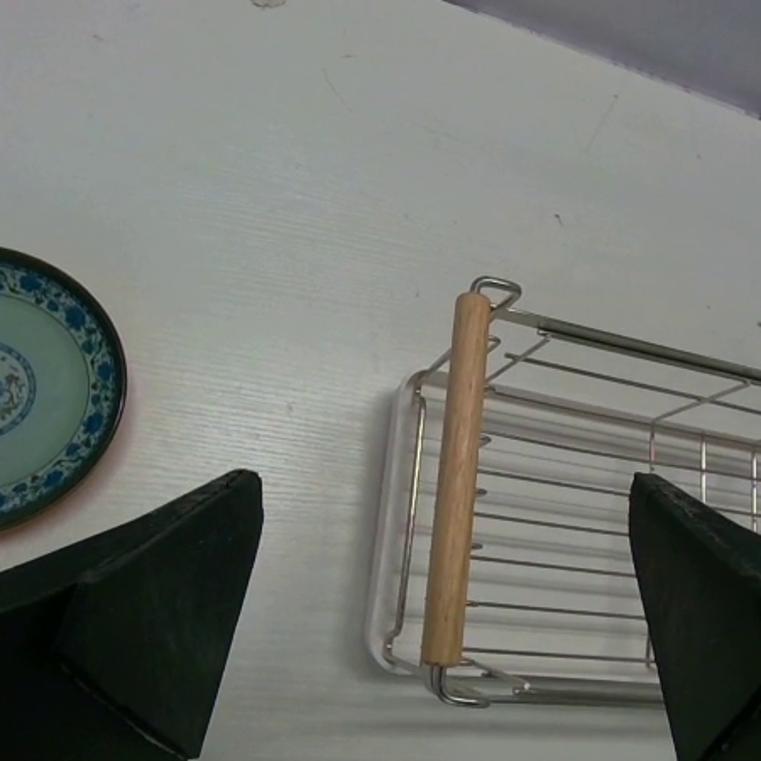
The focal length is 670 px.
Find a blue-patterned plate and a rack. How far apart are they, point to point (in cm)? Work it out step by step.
Blue-patterned plate: pixel (29, 347), depth ≈ 35.3 cm
Rack: pixel (521, 435), depth ≈ 46.1 cm
Offset in the image plane ≈ 27.8 cm
Depth offset = 46.1 − 35.3 = 10.8 cm
Straight-line distance = √(offset in the image plane² + depth offset²) = √(27.8² + 10.8²) = 29.8 cm
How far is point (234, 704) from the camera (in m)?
0.366
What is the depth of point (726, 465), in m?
0.519
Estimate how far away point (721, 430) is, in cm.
53.1
